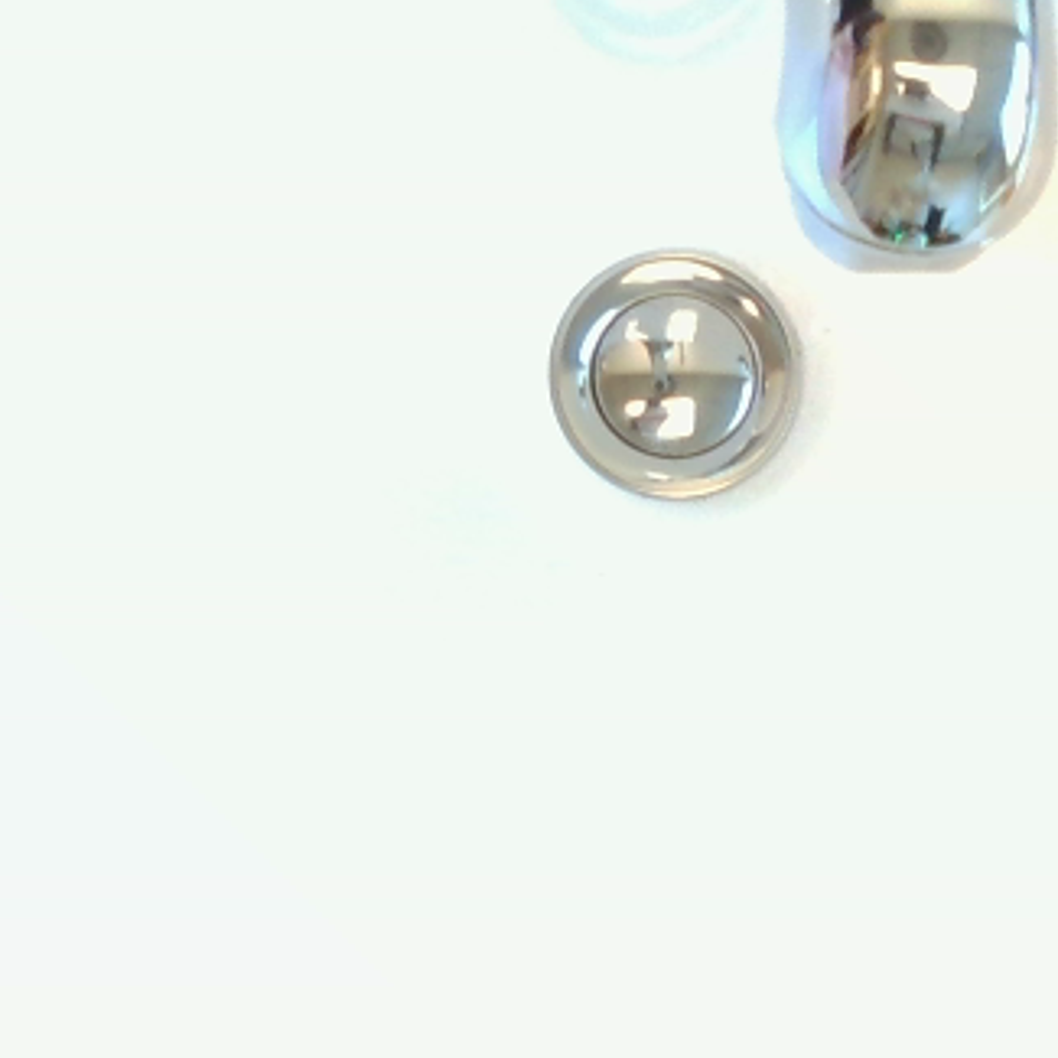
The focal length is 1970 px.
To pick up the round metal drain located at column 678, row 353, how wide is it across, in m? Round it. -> Approx. 0.06 metres.
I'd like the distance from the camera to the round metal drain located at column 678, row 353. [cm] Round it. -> Approx. 44 centimetres.
